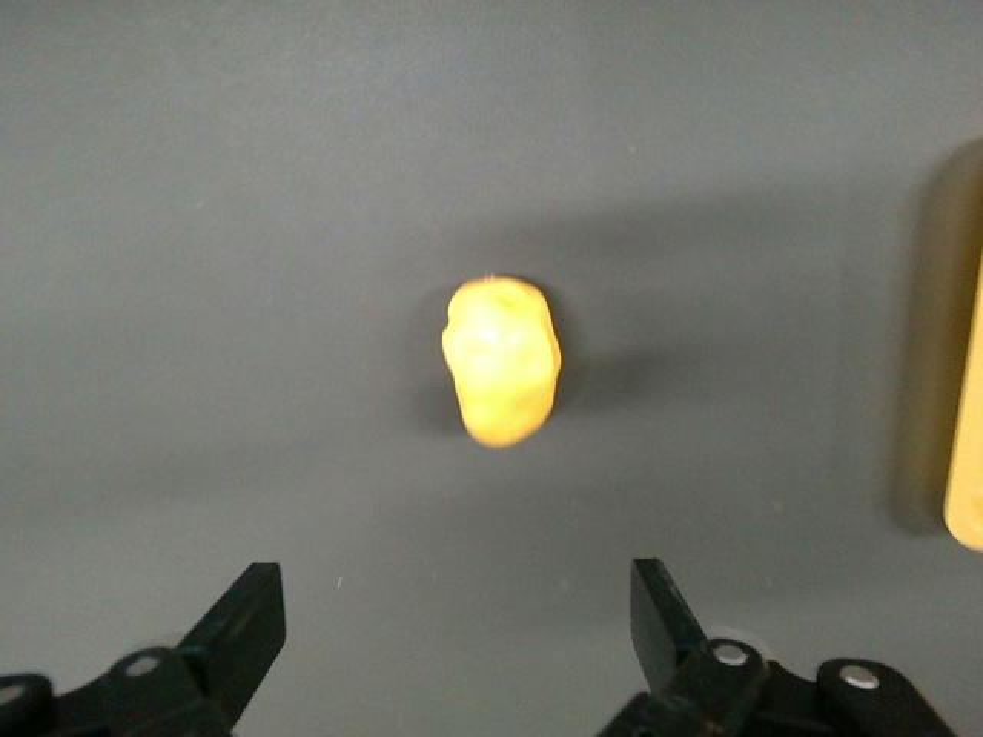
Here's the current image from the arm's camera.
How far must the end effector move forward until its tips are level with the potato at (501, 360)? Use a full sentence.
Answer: In the gripper's forward direction, the gap from the tips to the potato at (501, 360) measures 149 mm.
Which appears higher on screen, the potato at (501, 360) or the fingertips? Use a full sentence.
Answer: The potato at (501, 360) is higher in the image.
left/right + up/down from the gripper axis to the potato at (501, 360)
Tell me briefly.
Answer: Shift 13 mm to the right and 57 mm up.
